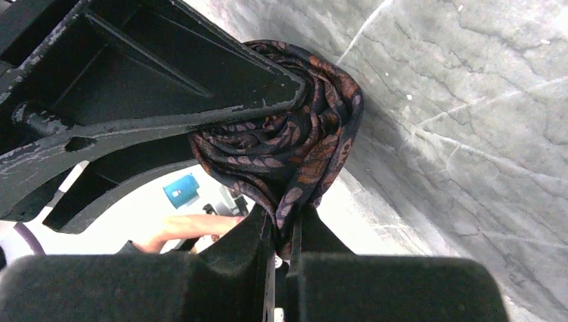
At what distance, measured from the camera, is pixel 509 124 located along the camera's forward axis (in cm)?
7.2

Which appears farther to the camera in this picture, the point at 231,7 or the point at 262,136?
the point at 231,7

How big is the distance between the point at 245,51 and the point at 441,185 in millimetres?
85

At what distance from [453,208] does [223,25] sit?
185mm

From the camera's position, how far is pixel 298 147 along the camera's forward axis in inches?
4.48

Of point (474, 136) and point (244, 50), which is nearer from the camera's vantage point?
point (474, 136)

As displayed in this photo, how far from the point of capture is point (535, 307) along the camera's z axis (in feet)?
0.32

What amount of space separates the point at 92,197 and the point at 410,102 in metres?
0.15

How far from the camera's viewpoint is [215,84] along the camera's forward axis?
12.1 cm

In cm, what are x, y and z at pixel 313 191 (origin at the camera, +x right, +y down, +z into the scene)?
(1.1, 1.1, 11.6)

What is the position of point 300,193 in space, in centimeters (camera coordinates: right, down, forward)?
(0.6, 1.1, 11.1)

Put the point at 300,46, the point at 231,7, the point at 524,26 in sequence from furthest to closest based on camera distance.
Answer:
the point at 231,7 > the point at 300,46 > the point at 524,26

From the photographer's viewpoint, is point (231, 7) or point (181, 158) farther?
point (231, 7)

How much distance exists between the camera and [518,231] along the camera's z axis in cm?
8.7

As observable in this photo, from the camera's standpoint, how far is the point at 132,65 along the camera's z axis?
122 millimetres

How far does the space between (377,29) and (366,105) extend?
0.108 feet

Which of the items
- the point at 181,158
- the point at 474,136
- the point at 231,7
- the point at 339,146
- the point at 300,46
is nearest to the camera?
the point at 474,136

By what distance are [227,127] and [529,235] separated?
0.10 metres

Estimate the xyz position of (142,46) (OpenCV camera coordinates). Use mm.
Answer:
(-51, -41, 118)

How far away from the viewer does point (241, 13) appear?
181 millimetres

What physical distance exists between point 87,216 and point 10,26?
0.09 meters

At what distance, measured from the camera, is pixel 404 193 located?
0.13 metres

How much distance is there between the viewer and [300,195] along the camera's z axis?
0.11 meters
